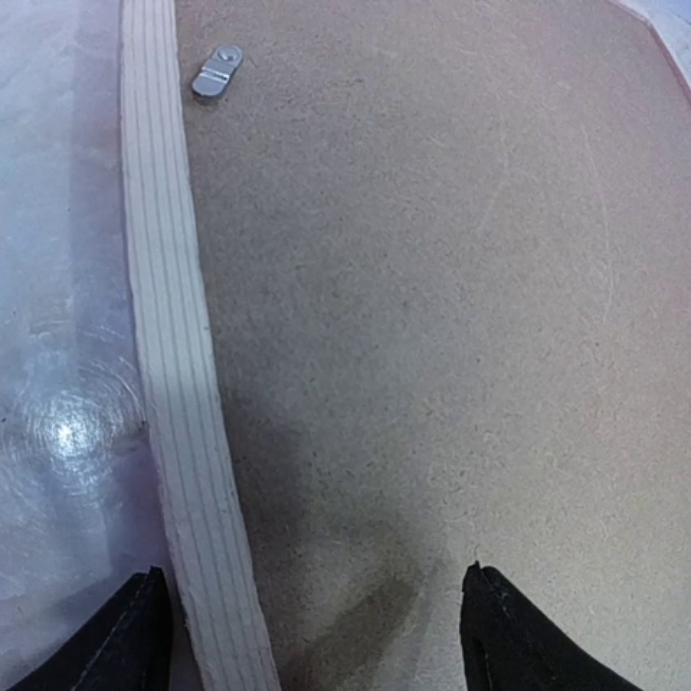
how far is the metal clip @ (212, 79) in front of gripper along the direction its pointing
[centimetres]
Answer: Estimated 8 centimetres.
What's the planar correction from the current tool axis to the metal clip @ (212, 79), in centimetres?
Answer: Shift 3 centimetres to the left and 10 centimetres up.
